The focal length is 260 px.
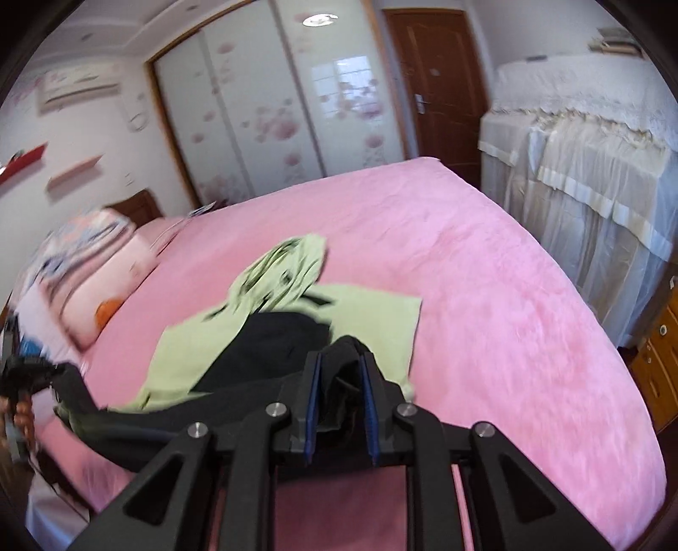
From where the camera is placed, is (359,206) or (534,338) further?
(359,206)

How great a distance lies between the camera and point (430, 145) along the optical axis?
2.332 meters

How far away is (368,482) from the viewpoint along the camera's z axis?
0.234 meters

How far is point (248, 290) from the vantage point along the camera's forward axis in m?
0.604

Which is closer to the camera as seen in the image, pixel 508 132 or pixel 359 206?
pixel 359 206

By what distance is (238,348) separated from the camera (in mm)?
434

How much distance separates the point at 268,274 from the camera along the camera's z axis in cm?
62.7

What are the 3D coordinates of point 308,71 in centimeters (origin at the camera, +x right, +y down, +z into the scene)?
(-25.2, -175.9, 151.0)

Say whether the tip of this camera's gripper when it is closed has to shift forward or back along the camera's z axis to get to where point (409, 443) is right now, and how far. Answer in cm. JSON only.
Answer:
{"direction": "back", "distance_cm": 6.3}

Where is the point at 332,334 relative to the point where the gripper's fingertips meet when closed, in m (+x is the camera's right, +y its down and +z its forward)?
(-0.013, 0.035, 0.300)

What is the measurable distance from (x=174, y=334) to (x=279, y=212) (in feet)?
2.496

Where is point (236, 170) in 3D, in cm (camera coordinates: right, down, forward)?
(-97.0, -113.5, 209.5)

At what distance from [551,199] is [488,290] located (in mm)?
849

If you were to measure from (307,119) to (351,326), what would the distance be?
2.027 metres

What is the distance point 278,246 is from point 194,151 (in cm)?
215.1

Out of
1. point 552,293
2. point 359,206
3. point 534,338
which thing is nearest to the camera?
point 534,338

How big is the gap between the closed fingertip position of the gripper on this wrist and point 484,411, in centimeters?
24.3

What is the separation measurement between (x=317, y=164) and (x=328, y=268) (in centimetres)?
176.7

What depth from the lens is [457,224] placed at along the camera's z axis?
0.624m

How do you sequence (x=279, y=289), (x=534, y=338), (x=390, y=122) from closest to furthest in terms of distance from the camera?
(x=534, y=338)
(x=279, y=289)
(x=390, y=122)

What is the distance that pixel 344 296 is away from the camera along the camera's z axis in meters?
0.497

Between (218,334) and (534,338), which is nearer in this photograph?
(534,338)

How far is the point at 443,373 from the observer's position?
32.0 cm

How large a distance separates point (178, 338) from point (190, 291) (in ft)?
0.863

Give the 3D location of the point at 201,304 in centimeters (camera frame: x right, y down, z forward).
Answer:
(-38.8, 3.6, 65.1)

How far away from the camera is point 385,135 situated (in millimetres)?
1824

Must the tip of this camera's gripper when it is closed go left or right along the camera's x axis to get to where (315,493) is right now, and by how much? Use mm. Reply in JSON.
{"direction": "left", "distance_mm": 29}
